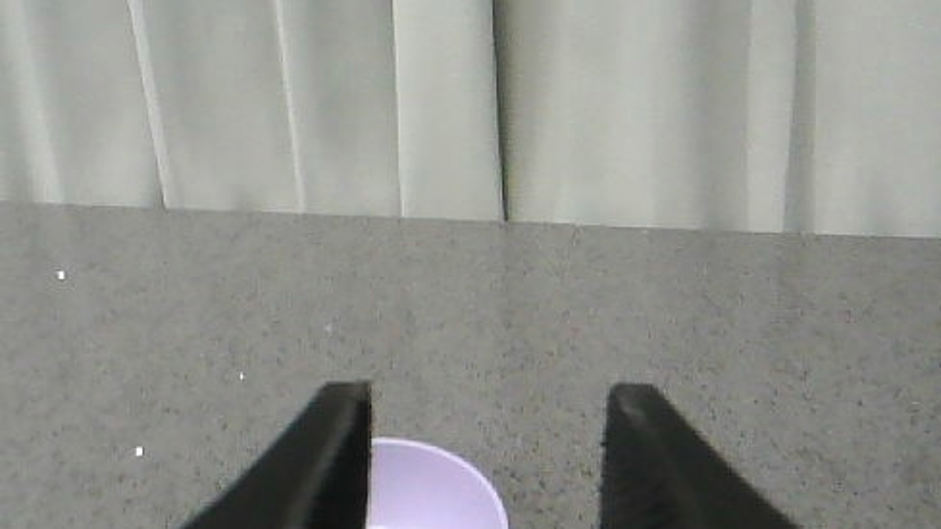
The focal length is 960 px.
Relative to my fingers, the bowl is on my left.
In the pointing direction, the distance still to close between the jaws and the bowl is 25.8 cm.
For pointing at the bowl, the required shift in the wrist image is down.
